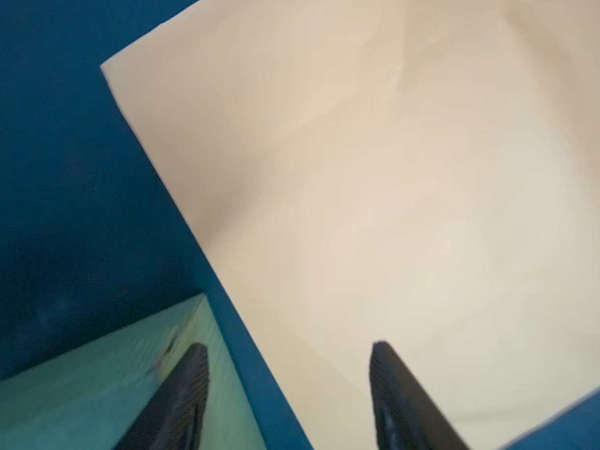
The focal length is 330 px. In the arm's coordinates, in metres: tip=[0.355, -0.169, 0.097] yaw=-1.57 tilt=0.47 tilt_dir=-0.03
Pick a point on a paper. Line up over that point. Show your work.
Paper: at (445, 120)
Spot straight below the gripper: (288, 282)
Gap right in the image: about 0.082 m
Gap up in the image: about 0.080 m
Image right, in the arm's axes = (cos(yaw), sin(yaw)) = (cos(-1.57), sin(-1.57)) = (0.001, -1.000)
Image up, in the arm's axes = (-sin(yaw), cos(yaw)) = (1.000, 0.001)
Move = gap right * image right + gap up * image up = 0.082 * (0.001, -1.000) + 0.080 * (1.000, 0.001) = (0.080, -0.082) m
Target = tip + move = (0.355, -0.169) + (0.080, -0.082) = (0.435, -0.251) m
Length of the move = sqrt(0.080^2 + (-0.082)^2) = 0.115 m
Already lined up (within 0.02 m)? 0.115 >= 0.02, so no
